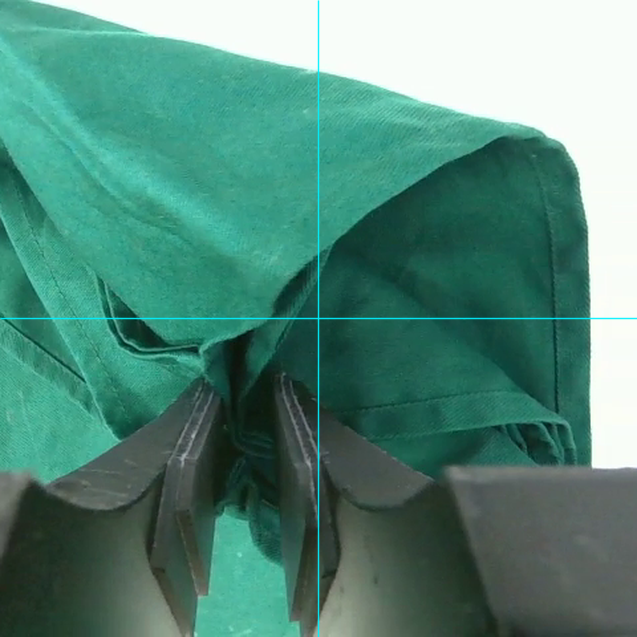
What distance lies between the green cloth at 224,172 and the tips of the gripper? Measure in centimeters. 6
